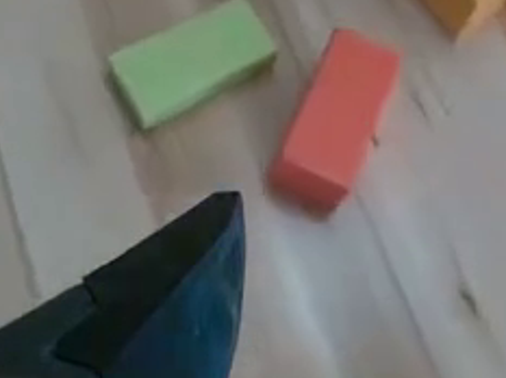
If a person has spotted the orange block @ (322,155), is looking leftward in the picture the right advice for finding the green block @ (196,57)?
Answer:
Yes
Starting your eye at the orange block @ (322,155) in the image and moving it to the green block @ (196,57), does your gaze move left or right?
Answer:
Left
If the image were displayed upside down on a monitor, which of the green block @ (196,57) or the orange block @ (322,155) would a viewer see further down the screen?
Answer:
The green block
